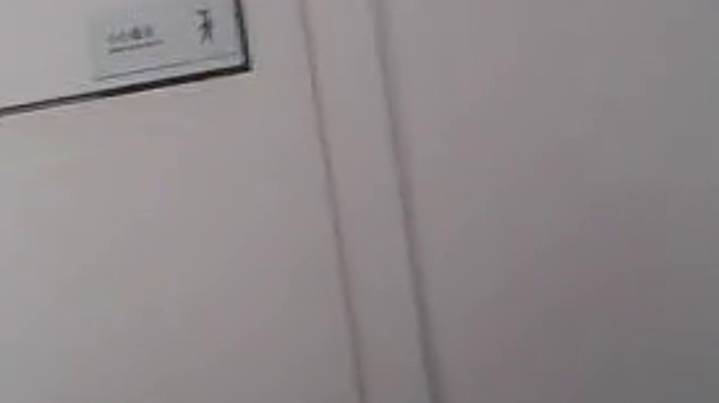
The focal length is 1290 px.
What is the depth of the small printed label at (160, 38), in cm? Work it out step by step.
Physical span ≈ 13.2 cm
Endpoints: (92, 51), (238, 25)
Span in pixels = √((238 - 92)² + (51 - 25)²) = 148 px
Depth = focal length × physical span / span in pixels = 1290 × 13.2 / 148 = 115.1 cm
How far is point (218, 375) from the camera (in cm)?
114.2
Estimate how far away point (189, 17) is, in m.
1.087
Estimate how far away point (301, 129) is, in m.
1.079
